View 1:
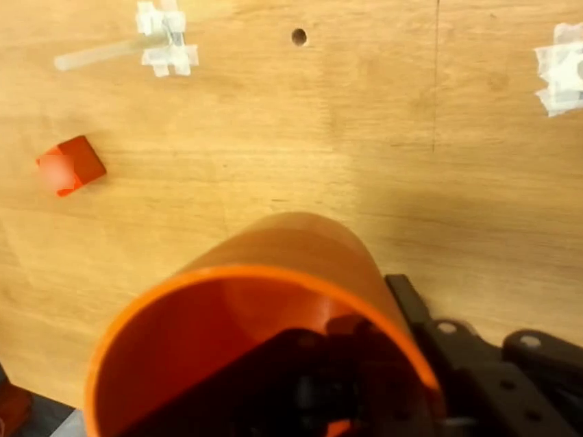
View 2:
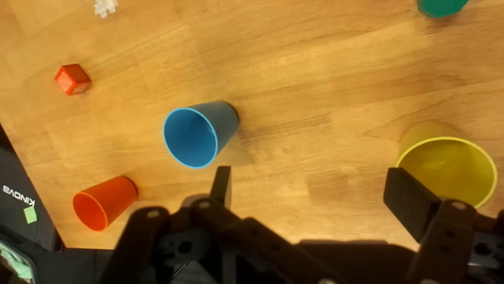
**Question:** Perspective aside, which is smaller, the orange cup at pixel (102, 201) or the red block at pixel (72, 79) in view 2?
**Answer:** the red block

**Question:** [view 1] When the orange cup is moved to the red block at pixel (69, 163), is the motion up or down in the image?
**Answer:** up

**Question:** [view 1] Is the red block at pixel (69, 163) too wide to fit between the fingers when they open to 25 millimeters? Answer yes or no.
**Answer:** yes

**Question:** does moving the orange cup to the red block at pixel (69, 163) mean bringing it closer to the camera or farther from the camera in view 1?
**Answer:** farther

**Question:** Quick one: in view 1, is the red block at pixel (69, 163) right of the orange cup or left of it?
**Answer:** left

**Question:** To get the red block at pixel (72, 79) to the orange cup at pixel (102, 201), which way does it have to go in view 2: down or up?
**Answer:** down

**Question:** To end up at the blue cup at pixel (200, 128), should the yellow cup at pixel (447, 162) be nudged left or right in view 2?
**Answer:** left

